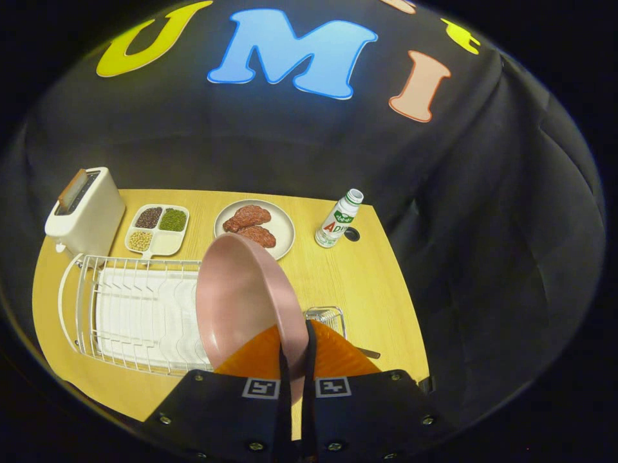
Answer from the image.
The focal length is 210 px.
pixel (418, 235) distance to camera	849mm
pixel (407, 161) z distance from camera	640mm
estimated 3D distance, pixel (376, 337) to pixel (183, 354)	430mm
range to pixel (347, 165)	625mm
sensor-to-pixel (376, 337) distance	429mm
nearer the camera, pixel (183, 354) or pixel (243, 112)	pixel (183, 354)
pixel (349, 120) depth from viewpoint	484mm
